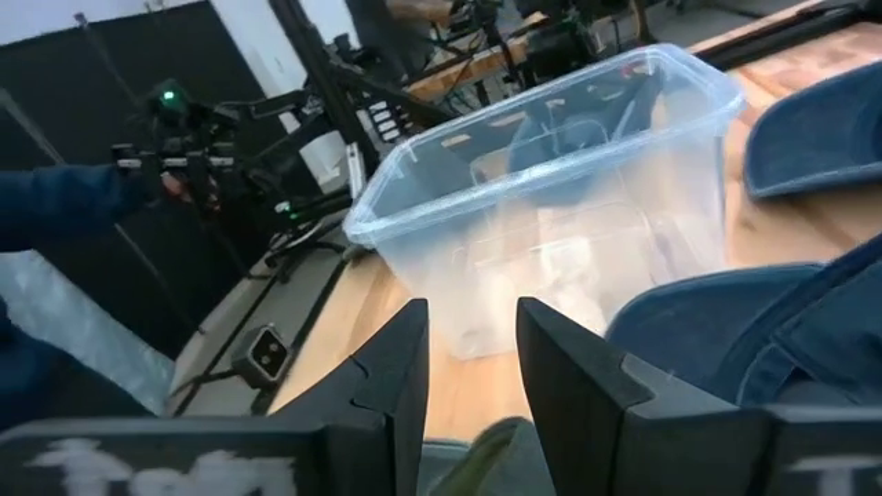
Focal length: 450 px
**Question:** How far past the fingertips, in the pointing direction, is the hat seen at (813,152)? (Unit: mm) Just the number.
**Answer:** 297

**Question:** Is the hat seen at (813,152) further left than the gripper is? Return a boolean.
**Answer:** False

